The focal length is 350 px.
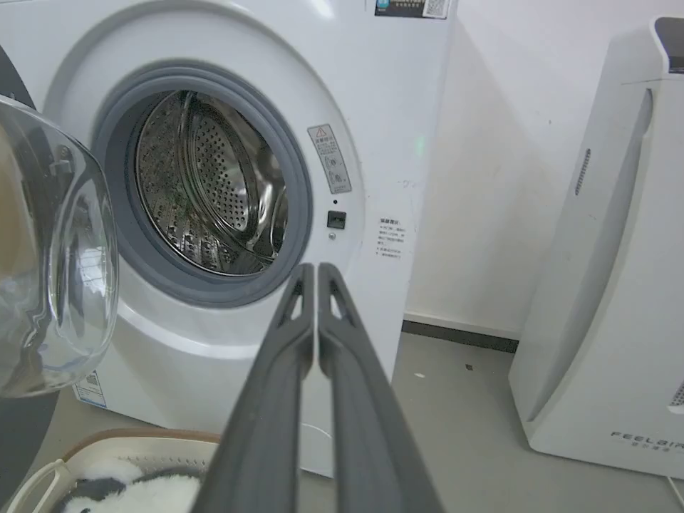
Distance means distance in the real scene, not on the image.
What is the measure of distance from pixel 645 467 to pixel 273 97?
2.937 ft

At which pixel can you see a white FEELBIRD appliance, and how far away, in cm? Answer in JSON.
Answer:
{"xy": [660, 286], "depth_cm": 51.9}

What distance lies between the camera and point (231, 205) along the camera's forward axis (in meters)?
0.867

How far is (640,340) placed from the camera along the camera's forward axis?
55.9 centimetres

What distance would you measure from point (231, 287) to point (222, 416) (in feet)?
0.767

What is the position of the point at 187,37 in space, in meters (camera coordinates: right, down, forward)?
(-0.176, -0.250, 0.377)

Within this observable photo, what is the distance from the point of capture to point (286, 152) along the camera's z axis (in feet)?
1.346

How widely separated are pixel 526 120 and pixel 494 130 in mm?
63

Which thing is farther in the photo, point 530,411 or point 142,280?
point 530,411

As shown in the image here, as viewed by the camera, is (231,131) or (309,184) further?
(231,131)

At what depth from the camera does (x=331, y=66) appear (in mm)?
354

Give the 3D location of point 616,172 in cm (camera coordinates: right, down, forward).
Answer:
(38.9, -11.9, 52.1)

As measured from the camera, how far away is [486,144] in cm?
80.7

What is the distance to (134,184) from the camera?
52.8cm

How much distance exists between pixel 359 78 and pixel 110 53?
12.43 inches

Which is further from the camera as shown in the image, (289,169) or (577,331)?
(577,331)

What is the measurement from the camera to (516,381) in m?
0.822

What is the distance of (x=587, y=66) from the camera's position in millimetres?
719

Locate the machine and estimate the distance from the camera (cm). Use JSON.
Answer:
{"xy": [382, 107], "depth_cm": 36.0}
